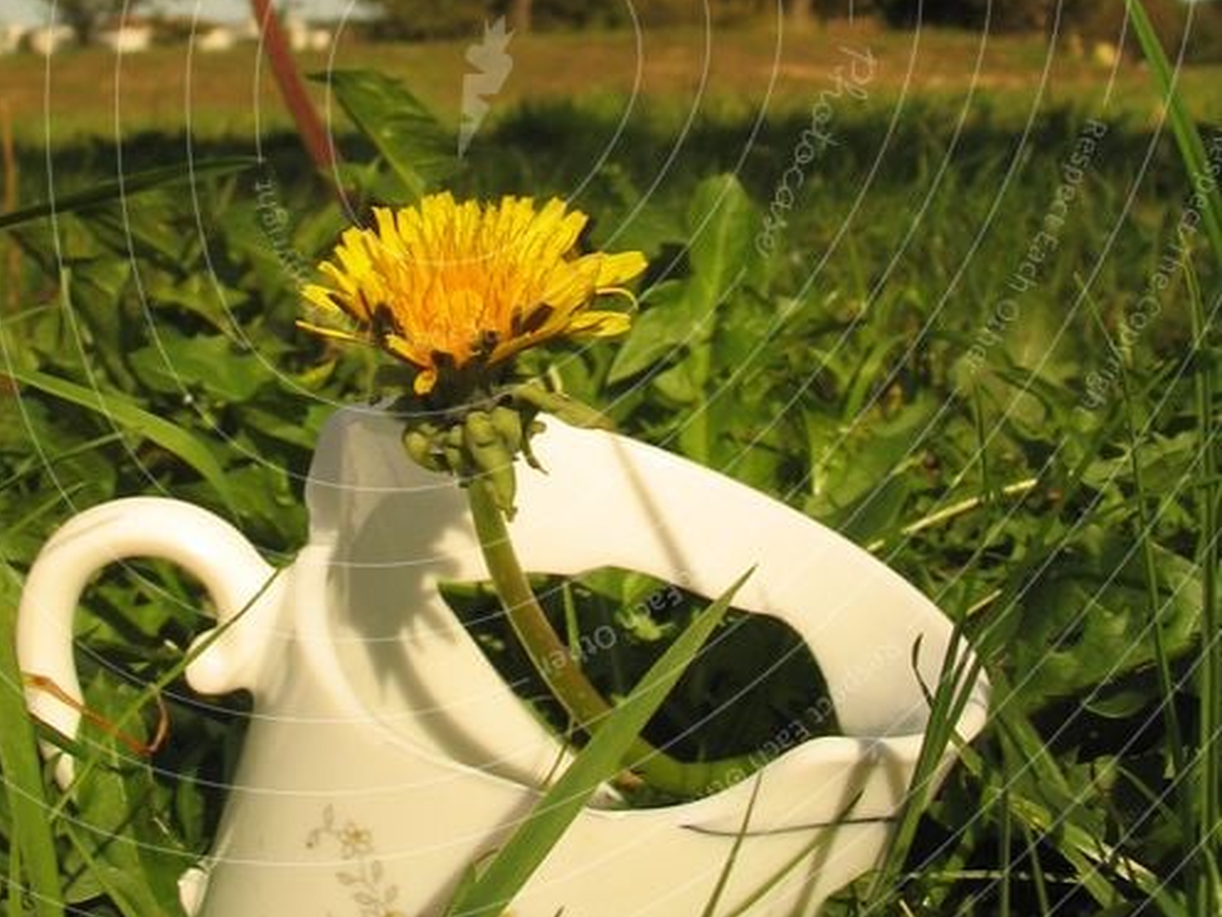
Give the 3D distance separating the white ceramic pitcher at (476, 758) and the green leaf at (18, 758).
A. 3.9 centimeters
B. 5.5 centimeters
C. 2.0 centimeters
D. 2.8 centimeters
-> B
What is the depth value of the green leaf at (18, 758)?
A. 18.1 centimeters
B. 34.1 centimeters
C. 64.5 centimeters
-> B
